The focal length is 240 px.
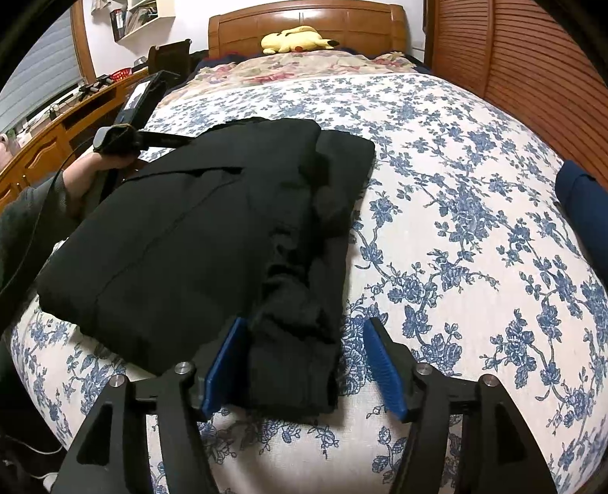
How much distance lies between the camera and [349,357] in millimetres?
114

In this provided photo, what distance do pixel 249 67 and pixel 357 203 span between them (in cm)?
137.4

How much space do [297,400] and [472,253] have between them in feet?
0.52

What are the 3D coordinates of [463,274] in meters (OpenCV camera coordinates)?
(0.110, 0.018, 0.140)

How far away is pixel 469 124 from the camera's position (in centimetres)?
30.3

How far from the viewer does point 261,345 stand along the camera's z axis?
10.1 cm

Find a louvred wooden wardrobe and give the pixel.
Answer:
(540, 72)

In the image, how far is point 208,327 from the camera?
10.4cm

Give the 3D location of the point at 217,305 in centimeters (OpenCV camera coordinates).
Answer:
(-4.2, 2.8, 10.9)

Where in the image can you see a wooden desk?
(51, 126)

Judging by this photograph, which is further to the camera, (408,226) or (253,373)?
(408,226)

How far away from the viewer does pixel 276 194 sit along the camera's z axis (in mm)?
146

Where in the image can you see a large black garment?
[212, 228]

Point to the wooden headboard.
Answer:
(305, 17)

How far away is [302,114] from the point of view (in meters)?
0.38

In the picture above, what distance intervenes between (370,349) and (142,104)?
0.29 meters

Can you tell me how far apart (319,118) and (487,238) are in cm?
31.0

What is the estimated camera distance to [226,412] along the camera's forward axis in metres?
0.09

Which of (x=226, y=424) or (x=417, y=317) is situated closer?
(x=226, y=424)

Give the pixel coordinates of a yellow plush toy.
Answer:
[295,38]

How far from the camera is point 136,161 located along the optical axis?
0.728 feet

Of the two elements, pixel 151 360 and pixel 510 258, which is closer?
pixel 151 360
